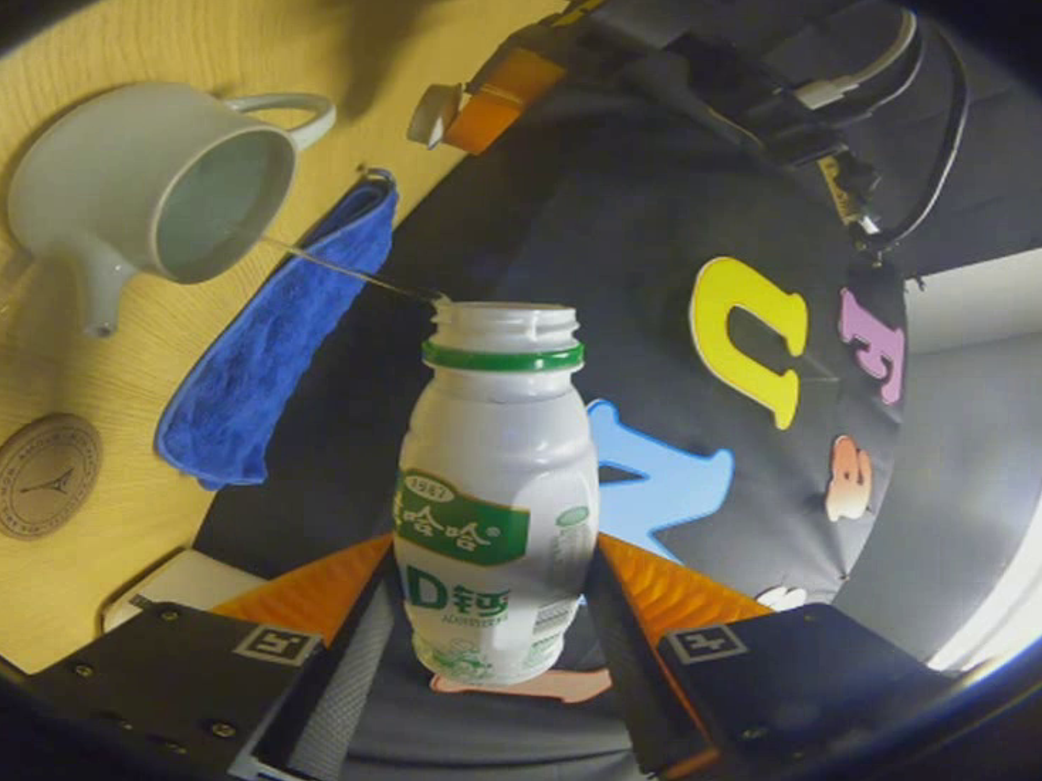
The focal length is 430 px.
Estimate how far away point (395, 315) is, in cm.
50.7
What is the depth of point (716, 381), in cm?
55.4
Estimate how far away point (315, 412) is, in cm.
47.0
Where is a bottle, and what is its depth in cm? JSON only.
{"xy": [497, 496], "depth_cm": 9.8}
